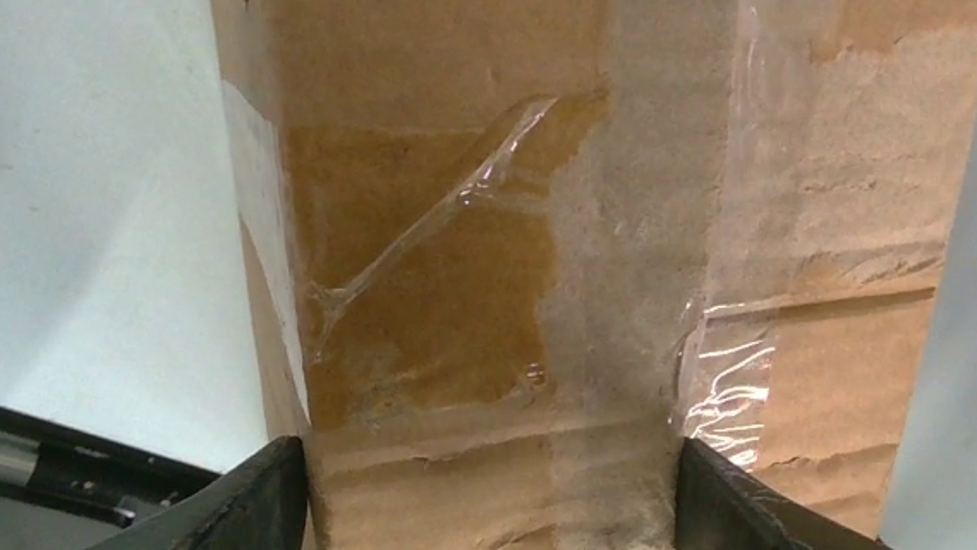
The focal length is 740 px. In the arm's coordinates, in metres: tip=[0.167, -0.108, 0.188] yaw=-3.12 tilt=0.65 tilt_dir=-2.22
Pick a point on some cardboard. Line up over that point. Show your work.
Cardboard: at (622, 146)
Going straight down, the gripper lands at: (490, 452)
Offset right in the image ≈ 0.013 m
Offset up in the image ≈ 0.062 m
Image right, in the arm's axes = (cos(yaw), sin(yaw)) = (cos(-3.12), sin(-3.12)) = (-1.000, -0.022)
Image up, in the arm's axes = (-sin(yaw), cos(yaw)) = (0.022, -1.000)
Move = offset right × image right + offset up × image up = 0.013 × (-1.000, -0.022) + 0.062 × (0.022, -1.000) = (-0.012, -0.062) m
New position = tip + move = (0.167, -0.108) + (-0.012, -0.062) = (0.155, -0.170) m
Length of the move = √((-0.012)² + (-0.062)²) = 0.063 m
Lined up already (within 0.02 m)? 0.063 ≥ 0.02, so no
